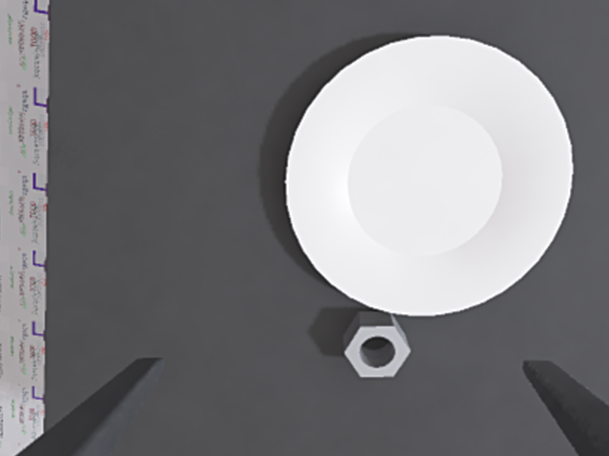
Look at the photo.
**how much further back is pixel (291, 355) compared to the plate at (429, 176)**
Roughly 0.051 m

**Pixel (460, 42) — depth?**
Roughly 0.222 m

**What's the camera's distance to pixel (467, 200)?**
Roughly 0.262 m

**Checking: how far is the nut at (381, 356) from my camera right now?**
Roughly 0.296 m

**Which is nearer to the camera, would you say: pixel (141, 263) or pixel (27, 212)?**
Pixel (141, 263)

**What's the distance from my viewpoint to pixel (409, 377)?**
Roughly 0.311 m

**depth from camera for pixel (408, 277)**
Roughly 0.275 m

